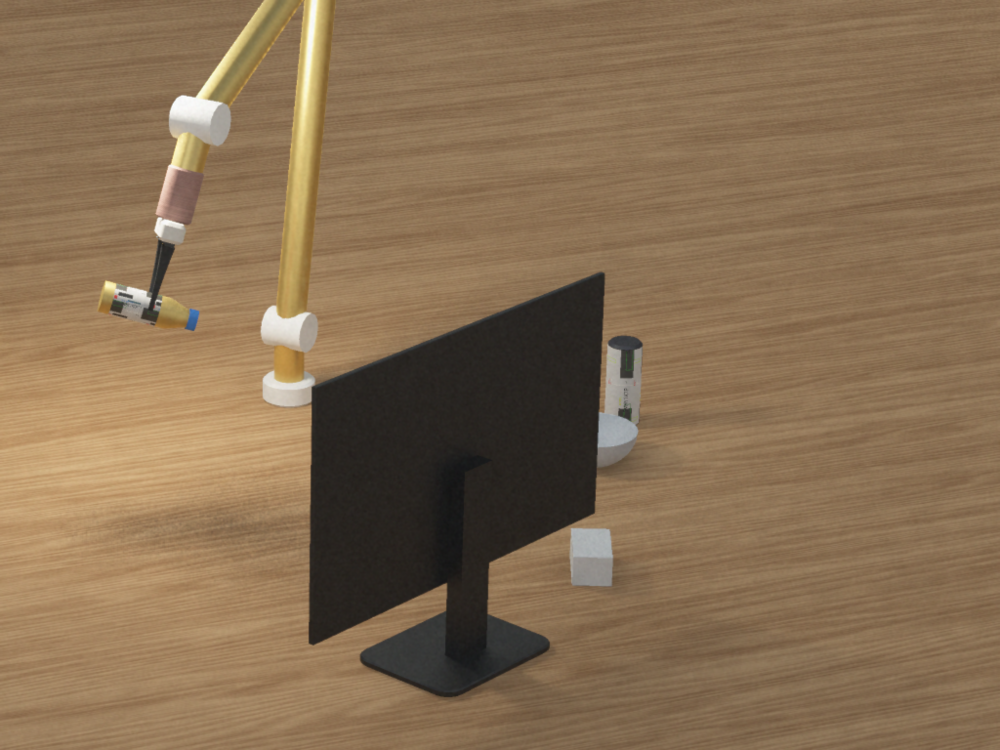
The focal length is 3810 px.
How much distance lies between the box seen at <591, 557> and the bottle seen at <139, 308>, point to point? Answer in a sentence.
It comes to 0.73m.
Please tell me the depth of the bottle seen at <139, 308> as seen from the camera. Tell me briefly.
Looks like 5.36m.
how far away is the box seen at <591, 557> from the camera in this shot
Tell me briefly.
5.23m.
How far from the camera would you say the can seen at <624, 377> is? Tell me briefly.
5.74m, roughly.
